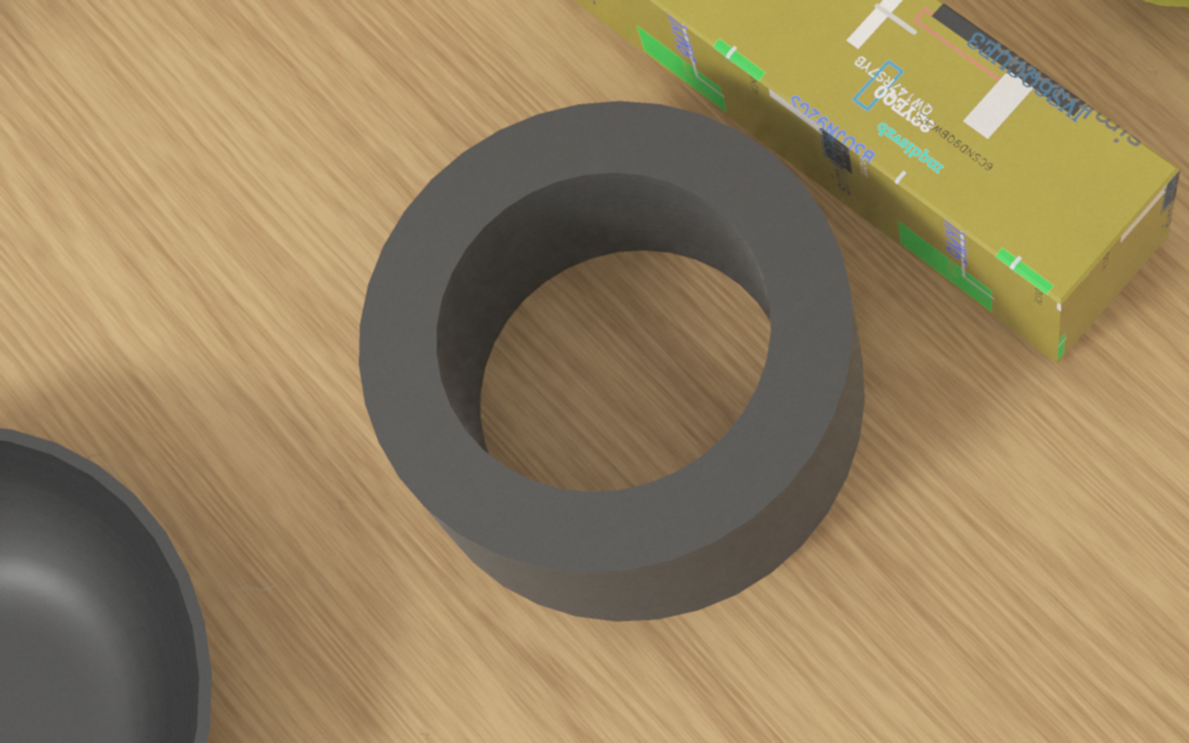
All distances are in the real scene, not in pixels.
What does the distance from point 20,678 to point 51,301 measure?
10.0 centimetres

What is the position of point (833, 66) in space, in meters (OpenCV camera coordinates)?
(0.056, -0.071, 0.538)

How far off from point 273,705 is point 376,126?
0.152 m

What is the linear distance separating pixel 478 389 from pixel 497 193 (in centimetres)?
5.7

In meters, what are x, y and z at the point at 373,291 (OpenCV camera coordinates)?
(-0.051, -0.018, 0.531)

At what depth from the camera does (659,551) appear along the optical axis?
0.500 m

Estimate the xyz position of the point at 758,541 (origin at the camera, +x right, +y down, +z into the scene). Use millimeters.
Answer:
(37, 38, 516)

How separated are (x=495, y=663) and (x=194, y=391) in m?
0.107

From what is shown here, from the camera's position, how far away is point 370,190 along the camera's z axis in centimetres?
59.3

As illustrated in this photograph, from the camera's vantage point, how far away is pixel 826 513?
544mm

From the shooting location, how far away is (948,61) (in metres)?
0.533

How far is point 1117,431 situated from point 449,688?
6.62 inches

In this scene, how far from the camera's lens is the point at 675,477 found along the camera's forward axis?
50.5cm

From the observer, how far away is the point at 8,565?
1.863ft

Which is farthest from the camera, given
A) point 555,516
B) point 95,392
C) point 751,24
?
point 95,392

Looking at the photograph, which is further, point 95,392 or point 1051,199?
point 95,392

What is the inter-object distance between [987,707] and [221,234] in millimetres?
228

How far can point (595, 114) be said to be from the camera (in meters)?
0.536

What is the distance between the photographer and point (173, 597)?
53.7cm

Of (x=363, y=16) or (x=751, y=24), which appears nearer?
(x=751, y=24)

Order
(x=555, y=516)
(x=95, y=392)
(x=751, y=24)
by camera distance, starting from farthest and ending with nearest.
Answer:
(x=95, y=392) → (x=751, y=24) → (x=555, y=516)

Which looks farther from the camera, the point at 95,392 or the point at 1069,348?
the point at 95,392

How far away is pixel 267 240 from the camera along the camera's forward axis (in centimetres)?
59.4
